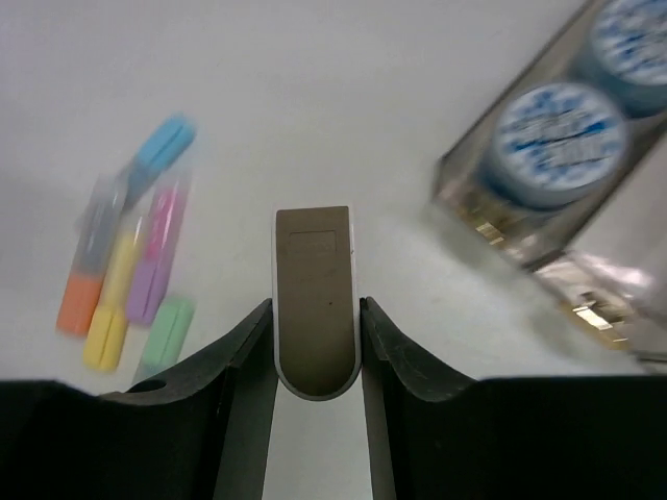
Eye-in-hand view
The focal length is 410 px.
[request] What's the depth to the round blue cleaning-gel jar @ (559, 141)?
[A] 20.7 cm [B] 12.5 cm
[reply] [A]
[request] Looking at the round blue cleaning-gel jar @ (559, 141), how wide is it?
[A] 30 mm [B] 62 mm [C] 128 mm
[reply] [B]
